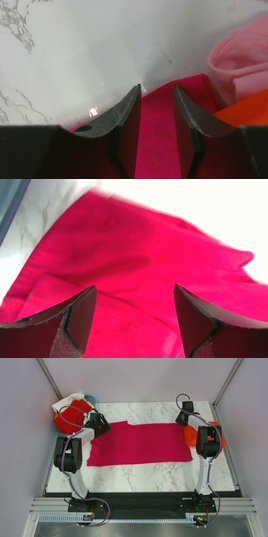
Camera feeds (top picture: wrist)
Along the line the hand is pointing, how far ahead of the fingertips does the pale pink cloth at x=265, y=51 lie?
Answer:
0.6 centimeters
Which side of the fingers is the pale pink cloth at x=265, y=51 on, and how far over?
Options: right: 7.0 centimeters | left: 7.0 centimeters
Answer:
right: 7.0 centimeters
